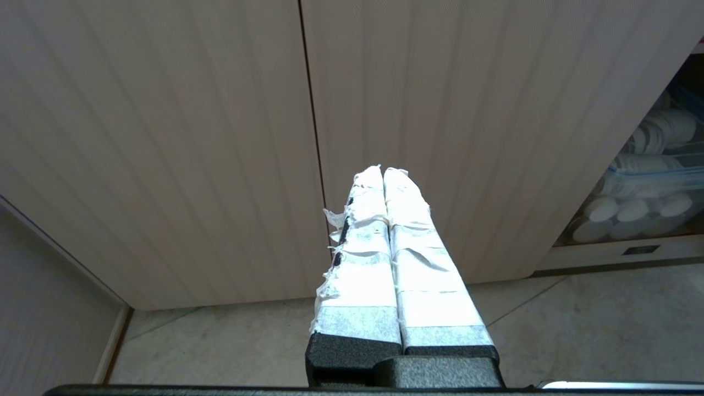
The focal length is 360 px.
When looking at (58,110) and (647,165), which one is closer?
(58,110)

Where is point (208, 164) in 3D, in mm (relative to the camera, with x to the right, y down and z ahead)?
(-183, -49, 461)

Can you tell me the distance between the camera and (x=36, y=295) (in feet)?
1.950

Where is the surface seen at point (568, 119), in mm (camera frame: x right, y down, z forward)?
(275, -105, 450)

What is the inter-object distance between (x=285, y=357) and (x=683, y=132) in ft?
3.170

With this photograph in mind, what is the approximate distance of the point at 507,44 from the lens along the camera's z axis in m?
0.366

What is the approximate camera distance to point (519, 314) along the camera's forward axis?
0.799m

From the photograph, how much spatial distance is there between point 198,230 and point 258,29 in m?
0.344

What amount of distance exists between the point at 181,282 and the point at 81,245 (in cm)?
17.7

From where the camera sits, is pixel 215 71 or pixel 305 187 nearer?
pixel 215 71

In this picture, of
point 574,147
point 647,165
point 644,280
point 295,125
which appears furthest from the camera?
point 644,280

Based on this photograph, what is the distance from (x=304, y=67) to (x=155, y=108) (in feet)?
0.559

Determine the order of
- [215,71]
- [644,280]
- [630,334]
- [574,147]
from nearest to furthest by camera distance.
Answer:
1. [215,71]
2. [574,147]
3. [630,334]
4. [644,280]

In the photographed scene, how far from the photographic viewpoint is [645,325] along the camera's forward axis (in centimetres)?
77.5

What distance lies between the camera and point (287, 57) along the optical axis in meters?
0.357

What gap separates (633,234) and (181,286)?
0.975 m

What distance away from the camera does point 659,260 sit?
0.851 meters

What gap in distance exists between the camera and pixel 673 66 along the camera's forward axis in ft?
1.319

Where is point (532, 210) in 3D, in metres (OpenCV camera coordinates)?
(0.299, 0.013, 0.591)

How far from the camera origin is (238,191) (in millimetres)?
502

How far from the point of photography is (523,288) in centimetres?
84.2

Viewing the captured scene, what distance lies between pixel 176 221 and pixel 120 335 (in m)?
0.421

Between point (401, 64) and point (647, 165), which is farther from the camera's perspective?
point (647, 165)
